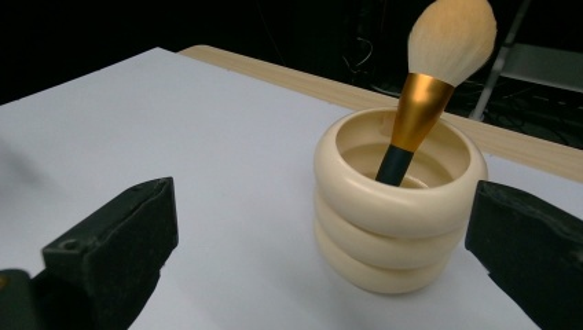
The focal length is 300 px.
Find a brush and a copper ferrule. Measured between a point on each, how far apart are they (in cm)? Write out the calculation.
Brush: pixel (453, 36), depth: about 16.7 cm
Copper ferrule: pixel (425, 94), depth: about 17.9 cm
Gap in the image plane: about 3.2 cm
Depth gap = 17.9 - 16.7 = 1.2 cm
Straight-line distance = sqrt(gap in the image plane^2 + depth gap^2) = sqrt(3.2^2 + 1.2^2) = 3.4 cm
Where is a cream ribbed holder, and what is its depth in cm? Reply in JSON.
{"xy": [389, 230], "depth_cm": 16.1}
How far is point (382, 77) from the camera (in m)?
1.702
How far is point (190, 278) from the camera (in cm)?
22.5
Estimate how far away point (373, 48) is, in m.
1.553
